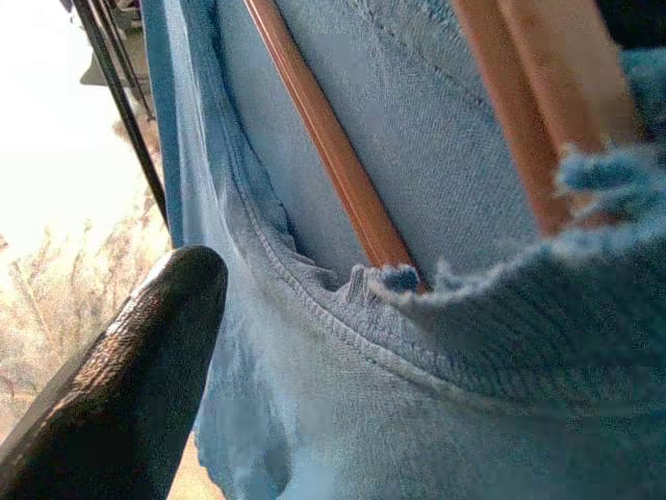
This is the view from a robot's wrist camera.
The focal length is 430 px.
pixel (182, 435) distance from lens = 0.077 meters
pixel (403, 356) distance from lens = 0.075 meters
lens-to-pixel (460, 72) distance = 0.069 meters
far object pixel (37, 372) vs pixel (137, 248) = pixel (137, 248)
camera-nearest of pixel (454, 223) and pixel (138, 271) = pixel (454, 223)
3D distance between pixel (460, 72) and pixel (182, 435) = 0.080 meters
